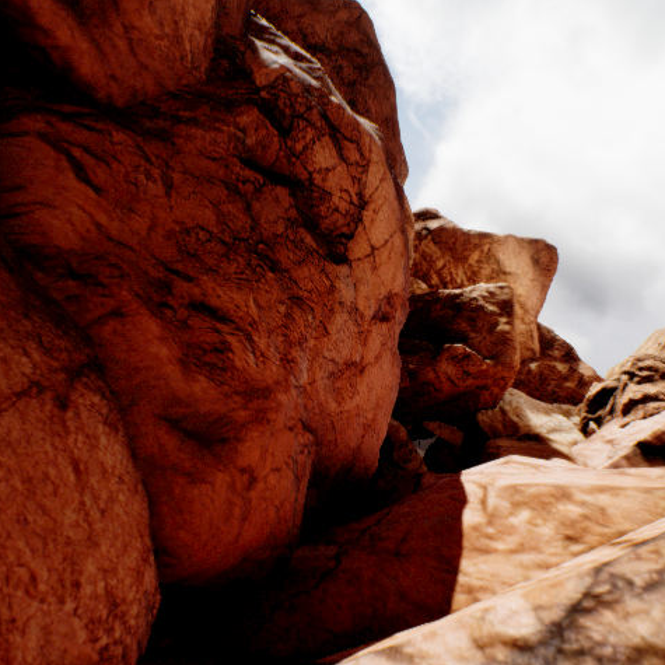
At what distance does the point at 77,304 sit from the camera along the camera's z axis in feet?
23.2

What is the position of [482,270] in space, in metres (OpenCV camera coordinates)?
(16.21, -6.65, 47.78)

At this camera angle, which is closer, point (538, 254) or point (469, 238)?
point (469, 238)

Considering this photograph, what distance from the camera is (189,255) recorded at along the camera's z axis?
30.9ft

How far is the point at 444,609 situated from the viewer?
8.40 meters

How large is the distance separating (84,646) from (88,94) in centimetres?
1028

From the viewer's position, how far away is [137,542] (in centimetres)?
618

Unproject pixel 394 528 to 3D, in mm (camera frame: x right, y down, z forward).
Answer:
(1512, 4739, 10800)

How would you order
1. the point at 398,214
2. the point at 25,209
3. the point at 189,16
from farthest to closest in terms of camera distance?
the point at 398,214 > the point at 189,16 > the point at 25,209

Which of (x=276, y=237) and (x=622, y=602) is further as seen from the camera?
(x=276, y=237)

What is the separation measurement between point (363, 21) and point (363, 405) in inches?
1367

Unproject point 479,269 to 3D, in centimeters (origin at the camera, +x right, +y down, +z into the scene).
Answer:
(1591, -680, 4779)

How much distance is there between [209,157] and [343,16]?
31125 millimetres

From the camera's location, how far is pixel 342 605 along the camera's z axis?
914 cm

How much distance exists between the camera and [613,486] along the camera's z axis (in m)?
10.3

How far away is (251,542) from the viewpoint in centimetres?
870

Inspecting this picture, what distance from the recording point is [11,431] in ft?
16.6

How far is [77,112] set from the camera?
9432 millimetres

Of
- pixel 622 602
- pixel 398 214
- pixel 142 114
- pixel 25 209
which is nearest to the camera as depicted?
pixel 622 602

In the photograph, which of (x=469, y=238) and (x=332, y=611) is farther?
(x=469, y=238)

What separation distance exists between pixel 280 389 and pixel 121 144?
6231mm

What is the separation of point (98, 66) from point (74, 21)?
838mm

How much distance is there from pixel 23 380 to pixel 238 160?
9.05m
